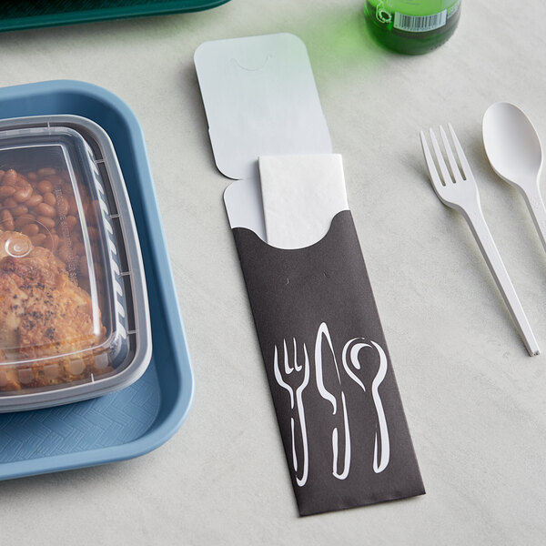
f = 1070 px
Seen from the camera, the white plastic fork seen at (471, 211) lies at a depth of 608 mm.
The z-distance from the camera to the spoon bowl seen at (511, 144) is 627 mm.
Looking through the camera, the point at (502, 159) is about 623 mm away.
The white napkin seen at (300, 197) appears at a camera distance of 611 mm.
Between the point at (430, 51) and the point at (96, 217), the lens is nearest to the point at (96, 217).
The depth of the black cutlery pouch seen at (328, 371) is 574 mm.
